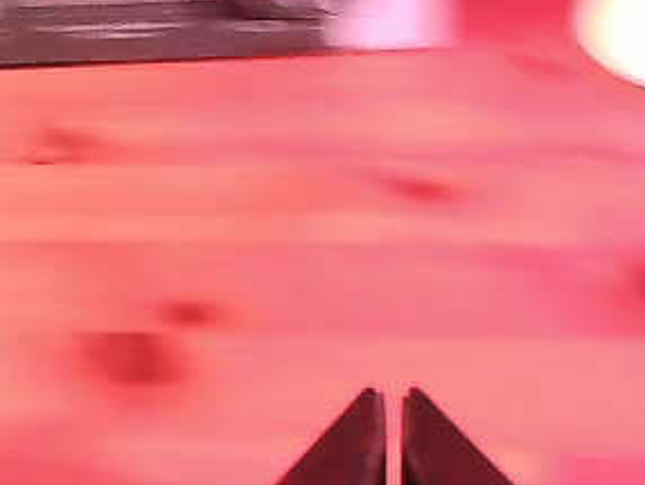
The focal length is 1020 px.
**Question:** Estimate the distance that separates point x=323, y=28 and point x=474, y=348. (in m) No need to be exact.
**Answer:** Roughly 0.19 meters.

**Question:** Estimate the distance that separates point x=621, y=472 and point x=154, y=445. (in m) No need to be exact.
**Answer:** Roughly 0.16 meters.

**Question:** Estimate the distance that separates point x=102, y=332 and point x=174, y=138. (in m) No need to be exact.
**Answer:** Roughly 0.12 meters.

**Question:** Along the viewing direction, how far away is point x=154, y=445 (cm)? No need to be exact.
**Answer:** Roughly 35 centimeters.

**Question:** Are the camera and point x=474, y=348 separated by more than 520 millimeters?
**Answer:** No.

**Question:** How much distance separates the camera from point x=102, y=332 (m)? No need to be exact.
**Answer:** Roughly 0.39 meters.

